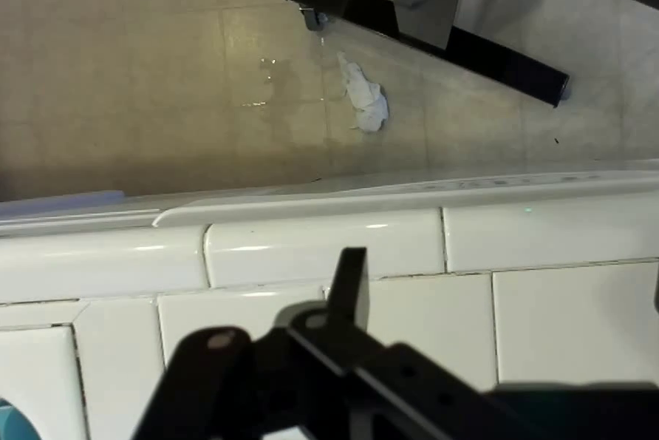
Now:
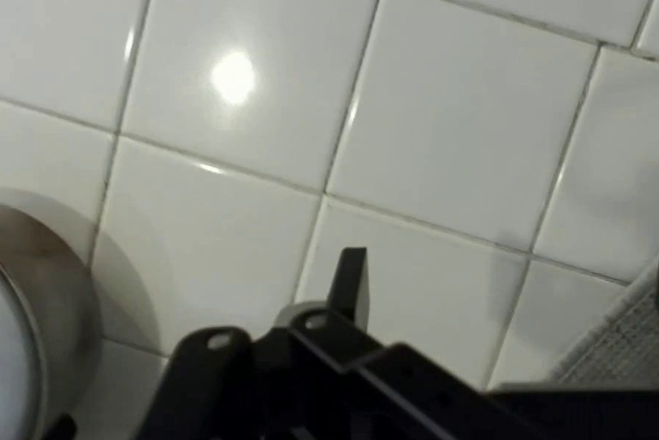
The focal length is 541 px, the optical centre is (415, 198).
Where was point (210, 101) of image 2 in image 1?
hidden
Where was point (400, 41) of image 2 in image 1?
[517, 305]
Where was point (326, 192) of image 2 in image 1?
hidden
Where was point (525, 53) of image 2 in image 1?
[610, 282]
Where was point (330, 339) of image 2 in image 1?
on the gripper
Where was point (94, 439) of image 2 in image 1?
out of view
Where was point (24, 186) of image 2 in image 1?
out of view
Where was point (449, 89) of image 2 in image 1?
[565, 325]
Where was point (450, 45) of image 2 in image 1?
[554, 295]
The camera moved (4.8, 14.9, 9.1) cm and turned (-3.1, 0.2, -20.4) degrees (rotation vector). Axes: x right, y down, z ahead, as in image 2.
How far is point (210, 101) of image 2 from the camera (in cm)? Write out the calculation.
Match in image 1: hidden, so can't triangulate
Depth ~ 28.0 cm
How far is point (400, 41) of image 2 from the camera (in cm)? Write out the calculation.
Match in image 1: (517, 305)
Lens distortion: small
Corrected for the turn = (517, 305) rotated by (3.1, -0.2, 20.4) degrees = (476, 303)
Disparity in y = 303 - 41 = 262 px
Pixels from centre = 303 - 198 = 105 px
Depth = (focal length * move down - pixels from centre * move ahead) / disparity = (541 * 14.9 - 105 * 9.1) / 262 = (8060.9 - 955.5) / 262 = 7105.4 / 262 = 27.1 cm
